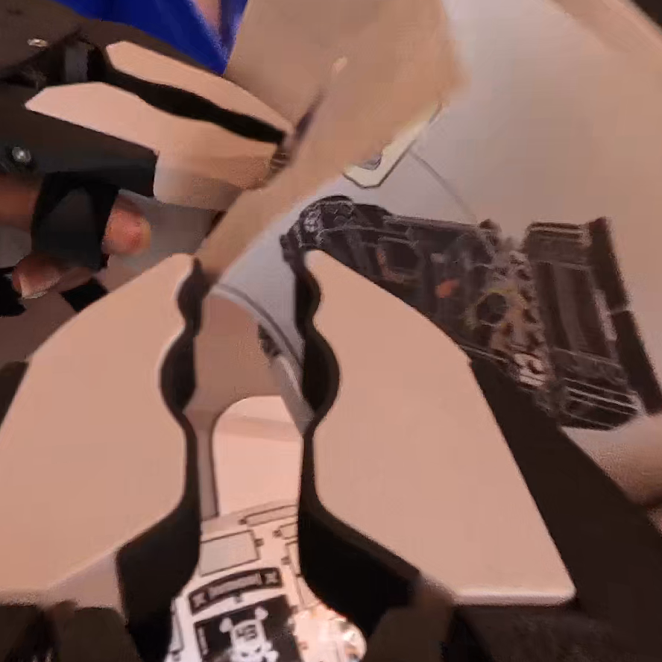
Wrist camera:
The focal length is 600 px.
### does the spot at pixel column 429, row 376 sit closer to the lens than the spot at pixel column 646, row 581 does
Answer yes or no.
no

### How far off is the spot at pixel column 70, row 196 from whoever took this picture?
6.4 inches

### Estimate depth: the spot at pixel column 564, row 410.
5.5 inches

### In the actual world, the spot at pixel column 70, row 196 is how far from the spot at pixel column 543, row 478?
5.6 inches

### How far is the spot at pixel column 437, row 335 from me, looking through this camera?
4.1 inches

